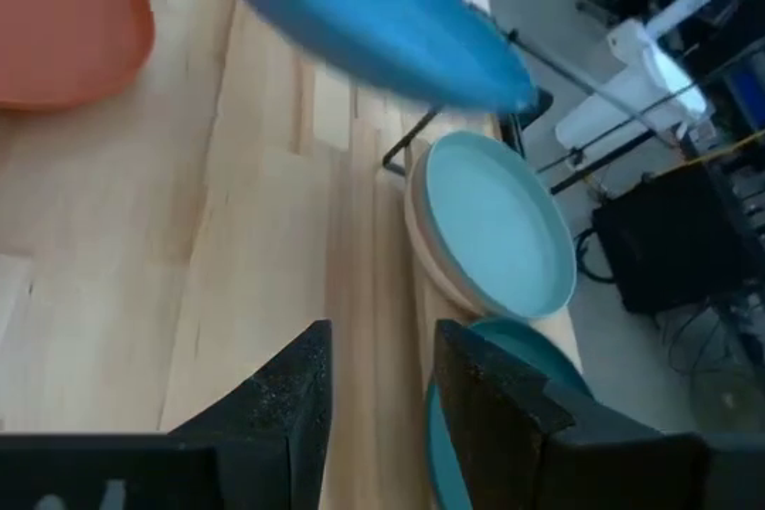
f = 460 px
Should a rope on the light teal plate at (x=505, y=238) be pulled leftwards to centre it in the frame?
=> yes
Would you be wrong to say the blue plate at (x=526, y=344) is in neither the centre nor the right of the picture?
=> yes
